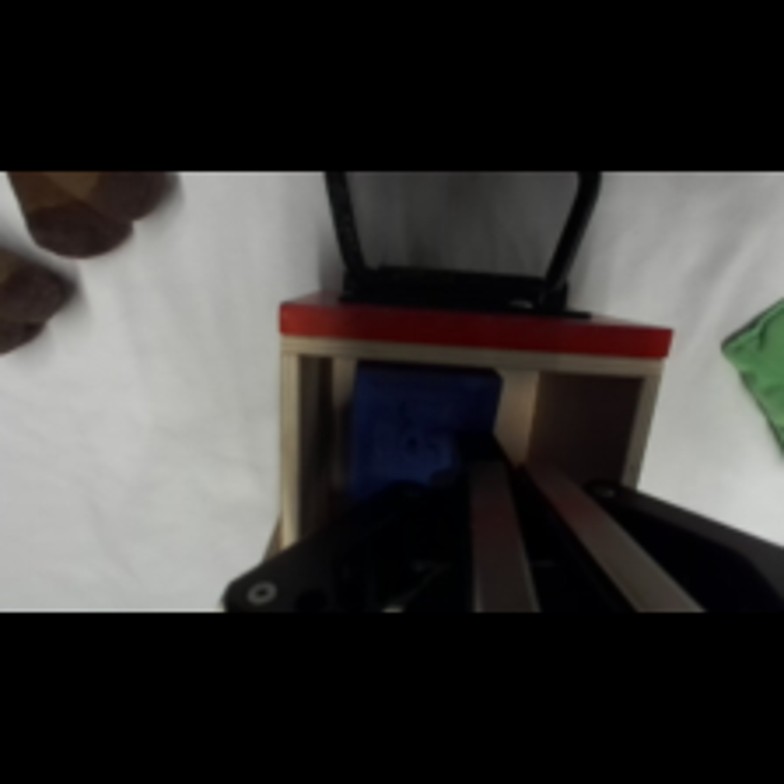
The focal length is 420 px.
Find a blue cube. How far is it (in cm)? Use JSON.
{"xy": [414, 432], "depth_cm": 16.2}
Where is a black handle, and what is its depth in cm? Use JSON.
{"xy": [456, 288], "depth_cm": 15.5}
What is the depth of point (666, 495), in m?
0.249
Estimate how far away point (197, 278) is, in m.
0.202
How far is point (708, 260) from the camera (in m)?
0.200
